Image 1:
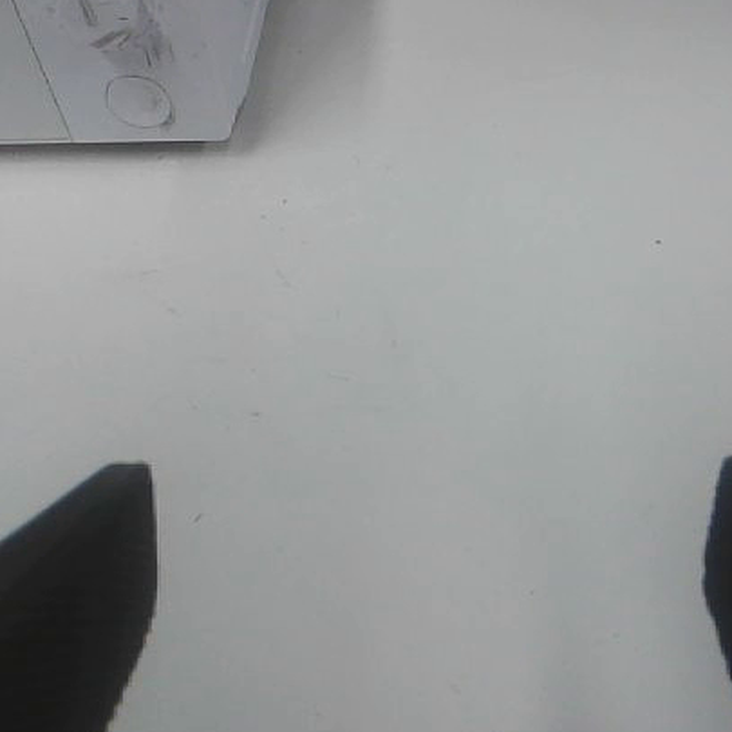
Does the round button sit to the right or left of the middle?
left
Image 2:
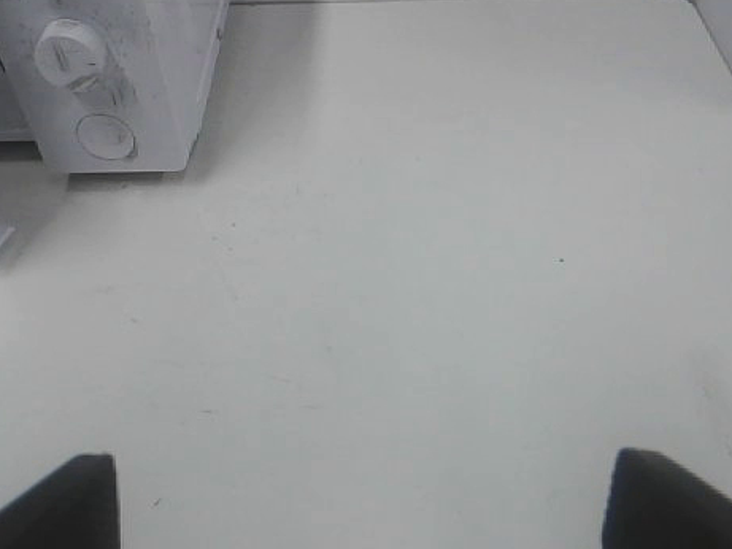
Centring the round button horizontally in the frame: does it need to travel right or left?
right
